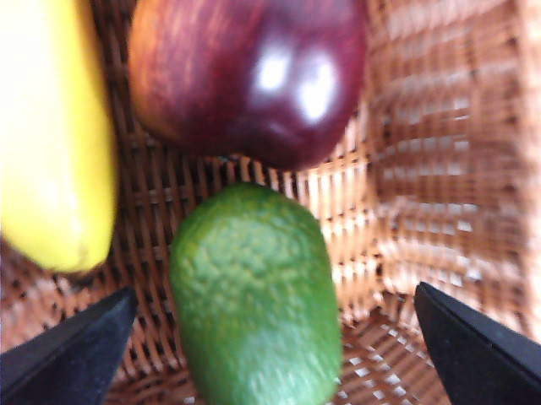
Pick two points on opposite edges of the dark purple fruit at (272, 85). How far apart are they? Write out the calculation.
Real span ≈ 6.0 cm
Edges: (130, 85), (362, 85)
Span in pixels = 362 − 130 = 232 px
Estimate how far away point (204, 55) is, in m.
0.086
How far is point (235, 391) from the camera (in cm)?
9.9
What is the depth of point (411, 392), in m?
0.143
